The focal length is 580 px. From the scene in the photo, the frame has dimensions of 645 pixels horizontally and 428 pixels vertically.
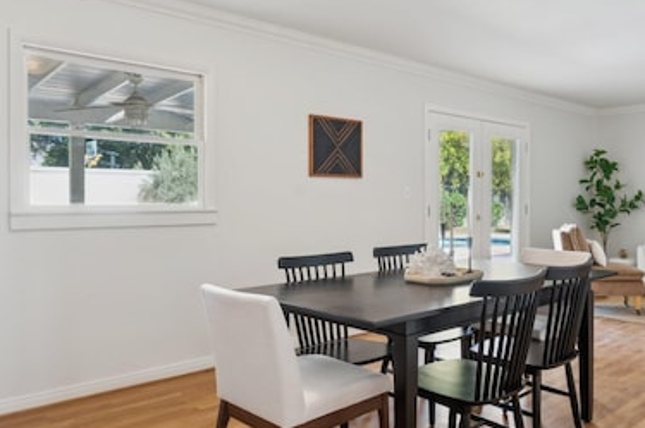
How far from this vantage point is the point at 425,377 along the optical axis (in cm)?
242

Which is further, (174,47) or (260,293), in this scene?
(174,47)

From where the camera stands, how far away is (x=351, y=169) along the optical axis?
499cm

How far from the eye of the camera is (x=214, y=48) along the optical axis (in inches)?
162

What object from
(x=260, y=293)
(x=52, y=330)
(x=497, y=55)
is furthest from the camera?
(x=497, y=55)

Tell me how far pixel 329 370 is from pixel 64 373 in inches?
77.7

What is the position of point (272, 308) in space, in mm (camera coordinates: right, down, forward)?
(-156, 304, 1896)

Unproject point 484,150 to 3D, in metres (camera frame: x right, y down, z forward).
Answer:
(1.80, -0.71, 6.29)

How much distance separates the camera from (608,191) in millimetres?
7511

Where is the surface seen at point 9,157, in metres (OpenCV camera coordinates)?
(-1.70, -0.31, 3.33)

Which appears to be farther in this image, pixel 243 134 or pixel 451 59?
pixel 451 59

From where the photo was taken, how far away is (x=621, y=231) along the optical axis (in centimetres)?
774

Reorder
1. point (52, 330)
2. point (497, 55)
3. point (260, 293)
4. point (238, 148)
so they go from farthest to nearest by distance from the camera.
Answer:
point (497, 55), point (238, 148), point (52, 330), point (260, 293)

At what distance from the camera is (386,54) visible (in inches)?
203

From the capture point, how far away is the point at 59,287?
3.51 metres

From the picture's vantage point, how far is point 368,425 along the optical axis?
310 centimetres

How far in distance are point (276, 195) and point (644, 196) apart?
5570 millimetres

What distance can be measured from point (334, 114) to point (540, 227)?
3605mm

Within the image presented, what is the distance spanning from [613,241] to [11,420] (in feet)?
24.1

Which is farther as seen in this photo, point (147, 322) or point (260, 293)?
point (147, 322)

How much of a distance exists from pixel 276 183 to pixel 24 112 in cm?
173

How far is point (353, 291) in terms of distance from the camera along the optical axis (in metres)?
2.63

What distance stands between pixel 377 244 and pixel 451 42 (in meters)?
1.85
